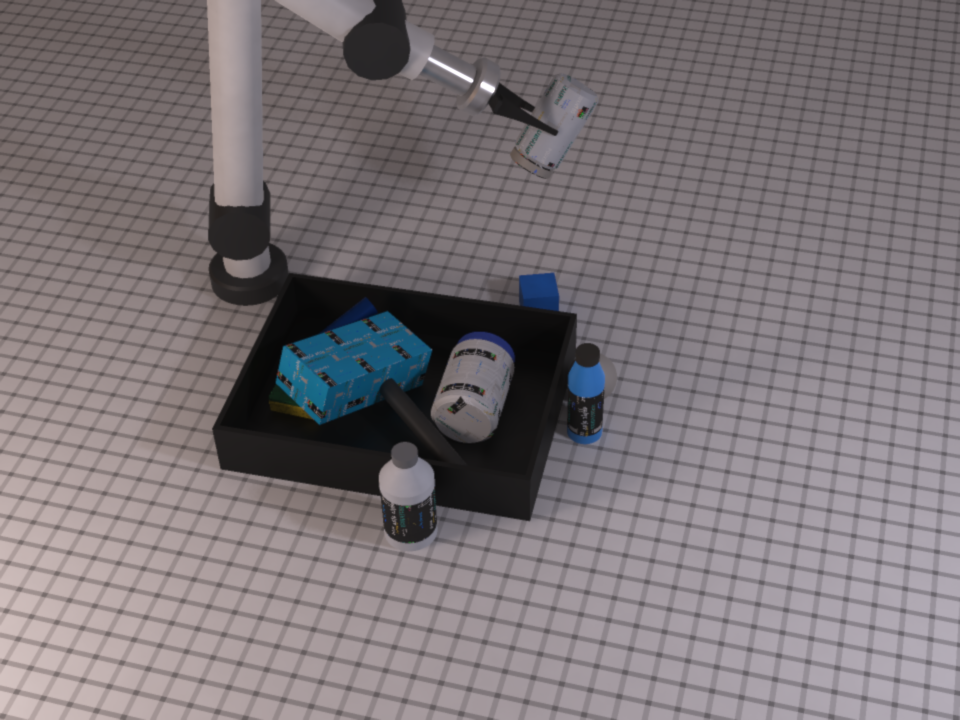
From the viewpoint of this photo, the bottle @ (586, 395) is 1.87 metres away.
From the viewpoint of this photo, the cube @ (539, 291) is 2.07 metres away.
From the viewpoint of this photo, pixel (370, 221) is 2.26 metres away.
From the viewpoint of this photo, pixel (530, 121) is 1.98 metres away.
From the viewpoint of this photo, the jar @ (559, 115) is 2.00 metres away.
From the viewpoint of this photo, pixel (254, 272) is 2.12 metres away.
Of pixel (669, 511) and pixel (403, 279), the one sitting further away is pixel (403, 279).
